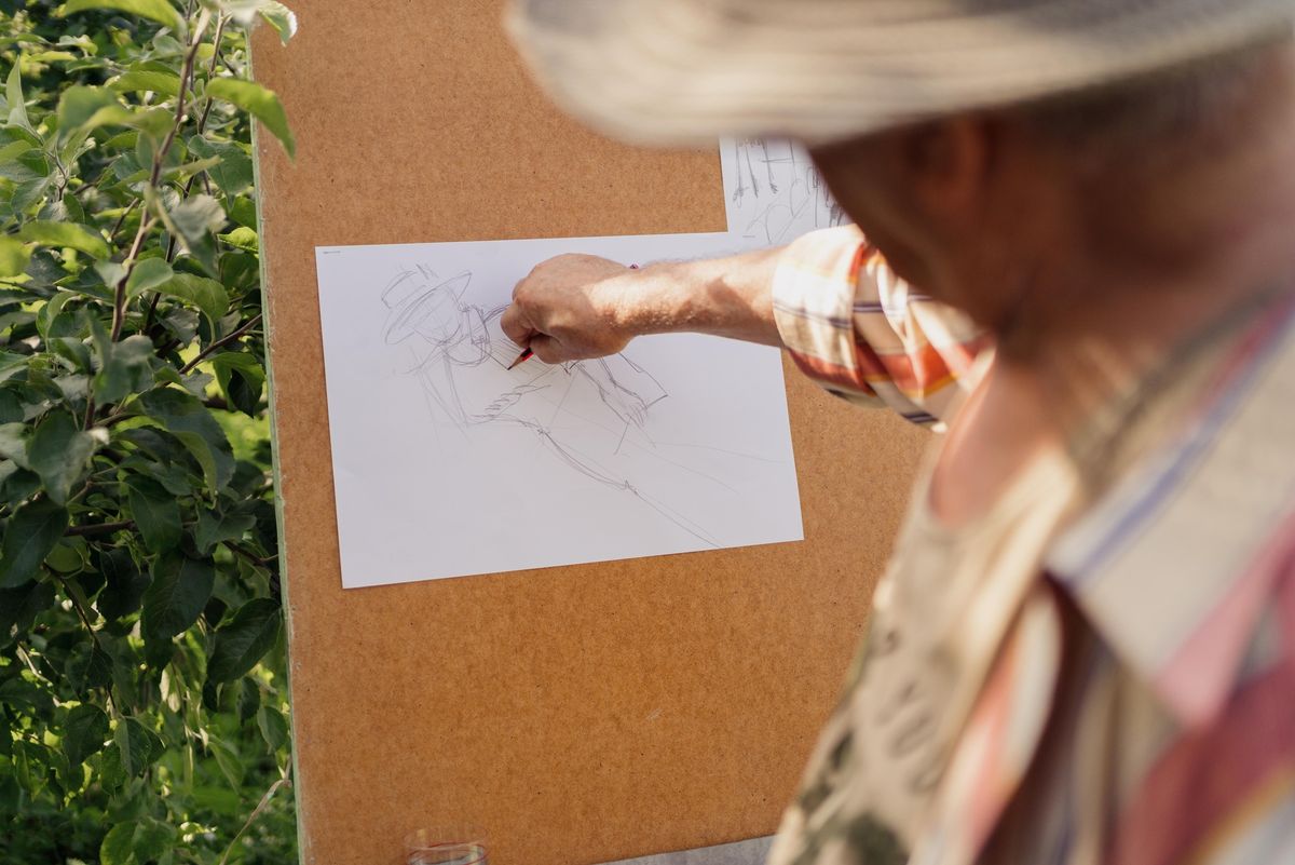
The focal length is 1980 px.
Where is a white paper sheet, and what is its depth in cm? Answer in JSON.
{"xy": [542, 421], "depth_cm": 128.5}
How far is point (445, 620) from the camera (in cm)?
124.4
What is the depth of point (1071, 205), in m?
0.759
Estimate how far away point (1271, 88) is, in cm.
74.3
